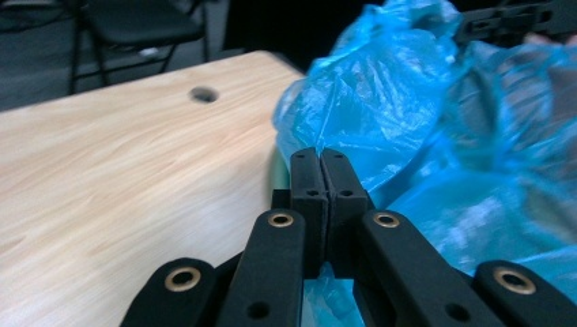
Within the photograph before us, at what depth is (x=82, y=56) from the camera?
1376 millimetres

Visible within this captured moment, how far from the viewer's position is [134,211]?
0.339 metres

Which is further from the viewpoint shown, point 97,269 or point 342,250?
point 97,269

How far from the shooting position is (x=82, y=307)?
0.263 m

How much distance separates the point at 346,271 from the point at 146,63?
5.286ft

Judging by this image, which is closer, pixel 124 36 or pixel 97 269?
pixel 97 269

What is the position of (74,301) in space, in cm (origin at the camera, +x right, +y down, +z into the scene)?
(-19.2, 12.5, 26.4)

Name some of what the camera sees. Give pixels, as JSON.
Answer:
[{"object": "blue film", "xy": [380, 116]}]

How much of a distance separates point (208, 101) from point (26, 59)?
139.4cm

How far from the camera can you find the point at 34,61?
134.9cm

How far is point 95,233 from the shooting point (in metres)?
0.310

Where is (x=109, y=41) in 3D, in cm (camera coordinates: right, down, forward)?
(-54.3, -37.2, 89.4)

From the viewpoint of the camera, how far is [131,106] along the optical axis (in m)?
0.457

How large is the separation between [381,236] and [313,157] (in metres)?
0.051

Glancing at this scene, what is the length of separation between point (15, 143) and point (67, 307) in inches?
8.85

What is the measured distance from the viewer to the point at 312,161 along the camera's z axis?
0.351ft

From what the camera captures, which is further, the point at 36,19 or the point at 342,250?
the point at 36,19

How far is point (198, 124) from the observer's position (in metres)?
0.471
